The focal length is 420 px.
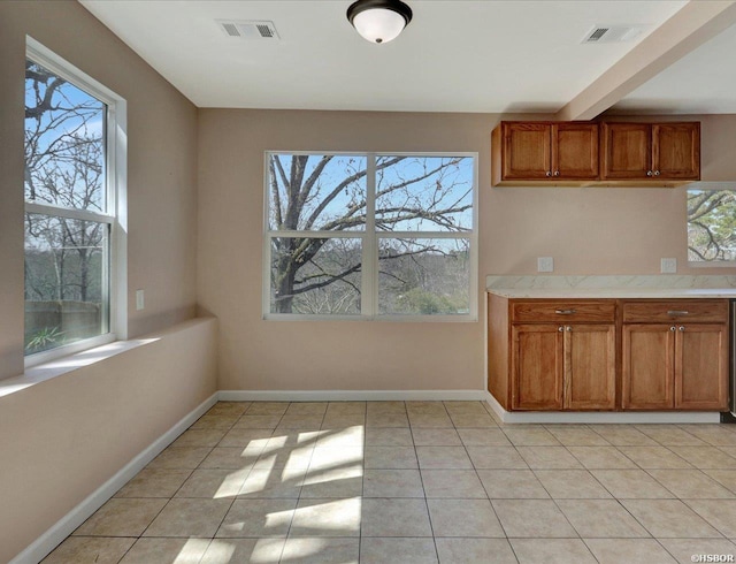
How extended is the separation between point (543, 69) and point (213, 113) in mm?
2677

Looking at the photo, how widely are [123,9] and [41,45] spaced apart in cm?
53

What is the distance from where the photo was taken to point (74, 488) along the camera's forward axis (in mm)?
1931

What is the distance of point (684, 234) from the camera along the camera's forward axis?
12.2ft

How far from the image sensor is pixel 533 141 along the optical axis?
345 centimetres

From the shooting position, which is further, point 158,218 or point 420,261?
point 420,261

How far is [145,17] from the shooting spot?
2.31 m

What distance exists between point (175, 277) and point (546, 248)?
3.15 meters

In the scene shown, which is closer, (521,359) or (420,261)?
(521,359)

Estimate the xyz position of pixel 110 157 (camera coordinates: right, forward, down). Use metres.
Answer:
(-1.55, 2.54, -0.75)

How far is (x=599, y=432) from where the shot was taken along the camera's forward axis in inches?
121

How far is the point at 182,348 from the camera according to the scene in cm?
303

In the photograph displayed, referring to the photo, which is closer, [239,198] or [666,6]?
[666,6]

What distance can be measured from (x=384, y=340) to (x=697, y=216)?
119 inches

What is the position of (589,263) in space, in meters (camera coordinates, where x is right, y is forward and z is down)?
(1.98, 3.75, -0.17)

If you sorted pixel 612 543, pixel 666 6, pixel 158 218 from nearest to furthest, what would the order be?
1. pixel 612 543
2. pixel 666 6
3. pixel 158 218

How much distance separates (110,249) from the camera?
2.54 metres

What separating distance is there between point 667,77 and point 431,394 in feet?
9.88

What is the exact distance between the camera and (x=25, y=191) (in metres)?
1.89

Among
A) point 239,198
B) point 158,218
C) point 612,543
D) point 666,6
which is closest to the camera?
point 612,543

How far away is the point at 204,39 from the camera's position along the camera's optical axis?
8.34 ft

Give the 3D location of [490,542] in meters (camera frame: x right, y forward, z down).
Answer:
(0.54, 1.84, 1.14)

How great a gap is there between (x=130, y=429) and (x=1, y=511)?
864mm
